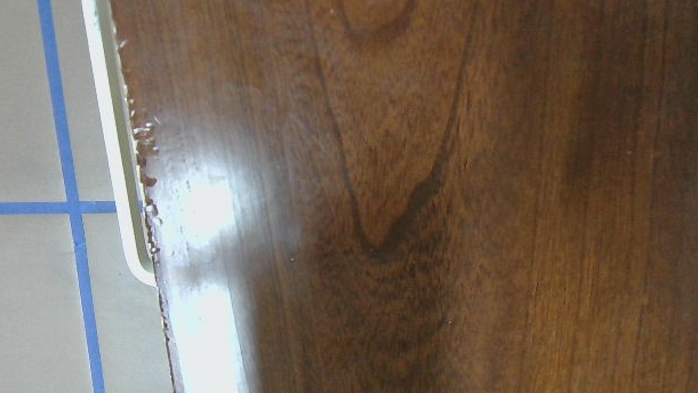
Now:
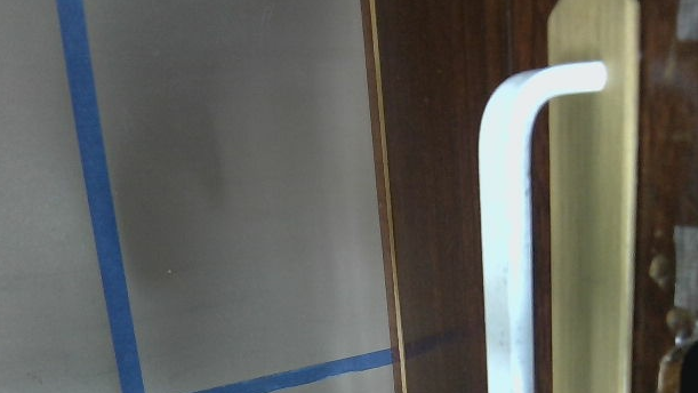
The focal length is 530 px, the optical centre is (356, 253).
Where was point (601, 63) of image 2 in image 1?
out of view
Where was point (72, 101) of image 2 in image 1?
[41, 13]
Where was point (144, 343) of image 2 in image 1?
[78, 163]
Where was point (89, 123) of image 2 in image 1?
[49, 26]
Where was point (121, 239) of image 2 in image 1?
[66, 97]
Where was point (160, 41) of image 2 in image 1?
out of view
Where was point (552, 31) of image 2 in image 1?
out of view
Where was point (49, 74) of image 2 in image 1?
out of view
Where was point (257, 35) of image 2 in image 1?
out of view
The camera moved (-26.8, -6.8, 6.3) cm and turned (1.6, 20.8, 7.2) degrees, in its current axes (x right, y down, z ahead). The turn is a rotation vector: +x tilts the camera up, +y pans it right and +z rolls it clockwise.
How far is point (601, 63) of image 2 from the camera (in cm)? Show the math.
Same point in image 1: out of view, so can't triangulate
Depth ≈ 13.6 cm
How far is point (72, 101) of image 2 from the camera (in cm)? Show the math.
Same point in image 1: (41, 13)
Lens distortion: small
Corrected for the turn = (41, 13) rotated by (-1.6, -20.8, -7.2) degrees = (-346, 12)
Shift in x = -346 − 72 = -418 px
Pixels from centre = -346 − 356 = -702 px
Depth = (focal length × move right − pixels from centre × move ahead) ÷ shift = (530 × (-26.8) − (-702) × 6.3) ÷ (-418) = (-14204 − (-4422.6)) ÷ (-418) = -9781.4 ÷ (-418) = 23.4 cm
